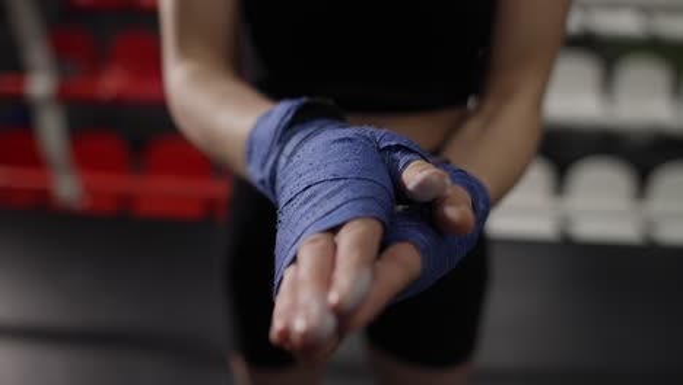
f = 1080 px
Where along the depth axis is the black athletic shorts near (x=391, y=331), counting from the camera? The depth is 1400 mm.
